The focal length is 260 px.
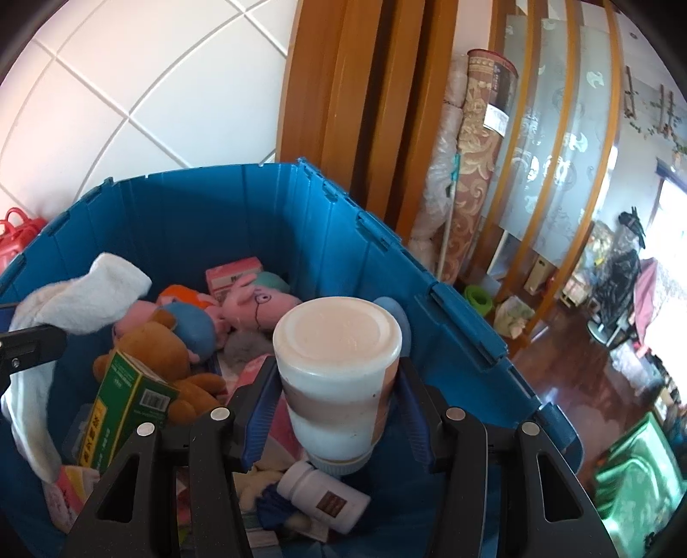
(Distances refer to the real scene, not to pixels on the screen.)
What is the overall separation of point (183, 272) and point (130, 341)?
0.279 metres

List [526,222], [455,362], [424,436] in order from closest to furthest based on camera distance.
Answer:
[424,436] → [455,362] → [526,222]

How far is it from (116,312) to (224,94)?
573 millimetres

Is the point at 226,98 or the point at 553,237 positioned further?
the point at 553,237

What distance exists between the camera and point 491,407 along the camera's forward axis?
0.360ft

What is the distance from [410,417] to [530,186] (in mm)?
1126

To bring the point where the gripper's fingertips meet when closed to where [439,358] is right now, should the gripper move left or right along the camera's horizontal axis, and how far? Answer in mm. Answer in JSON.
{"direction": "right", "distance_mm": 61}

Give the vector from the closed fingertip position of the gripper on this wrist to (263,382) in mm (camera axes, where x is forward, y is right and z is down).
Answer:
(-33, -30, -2)

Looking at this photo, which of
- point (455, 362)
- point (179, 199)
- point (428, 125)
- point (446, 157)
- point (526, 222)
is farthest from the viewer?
point (526, 222)

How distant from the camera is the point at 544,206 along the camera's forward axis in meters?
0.732

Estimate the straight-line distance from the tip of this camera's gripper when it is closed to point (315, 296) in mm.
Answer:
229

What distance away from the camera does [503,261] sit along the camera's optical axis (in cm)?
113.1

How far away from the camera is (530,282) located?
2077 mm

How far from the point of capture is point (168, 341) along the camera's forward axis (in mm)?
244

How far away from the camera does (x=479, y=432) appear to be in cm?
6.3

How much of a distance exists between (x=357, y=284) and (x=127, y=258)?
42.1 cm

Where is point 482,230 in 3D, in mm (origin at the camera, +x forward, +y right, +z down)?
(988, 619, -270)

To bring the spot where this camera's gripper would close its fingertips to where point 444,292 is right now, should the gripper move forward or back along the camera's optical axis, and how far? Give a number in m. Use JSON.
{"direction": "forward", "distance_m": 0.024}

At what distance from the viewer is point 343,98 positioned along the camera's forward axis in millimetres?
502

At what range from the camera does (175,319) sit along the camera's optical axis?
0.946 ft

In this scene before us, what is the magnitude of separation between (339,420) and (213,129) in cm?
72.0

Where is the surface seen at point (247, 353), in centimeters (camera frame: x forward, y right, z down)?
(33.3, -12.0, 8.1)

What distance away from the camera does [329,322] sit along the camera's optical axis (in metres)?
0.109

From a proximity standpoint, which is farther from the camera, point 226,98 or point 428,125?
point 428,125

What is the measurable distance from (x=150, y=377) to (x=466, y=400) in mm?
226

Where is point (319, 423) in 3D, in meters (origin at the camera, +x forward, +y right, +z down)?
(0.102, -0.008, 0.055)

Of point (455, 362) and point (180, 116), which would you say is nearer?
point (455, 362)
